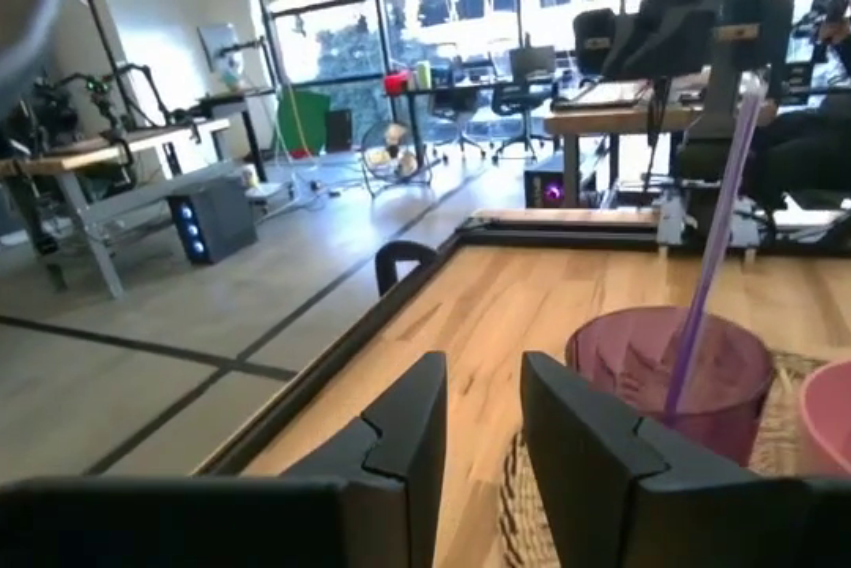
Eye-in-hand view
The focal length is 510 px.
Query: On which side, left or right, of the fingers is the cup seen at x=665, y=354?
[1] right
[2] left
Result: 1
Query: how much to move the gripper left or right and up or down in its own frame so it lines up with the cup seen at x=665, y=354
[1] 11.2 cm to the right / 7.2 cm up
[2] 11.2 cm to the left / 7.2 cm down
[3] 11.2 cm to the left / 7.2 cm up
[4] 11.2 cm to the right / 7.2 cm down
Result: 4
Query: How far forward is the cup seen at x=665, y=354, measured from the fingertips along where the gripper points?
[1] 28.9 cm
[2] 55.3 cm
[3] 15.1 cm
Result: 3
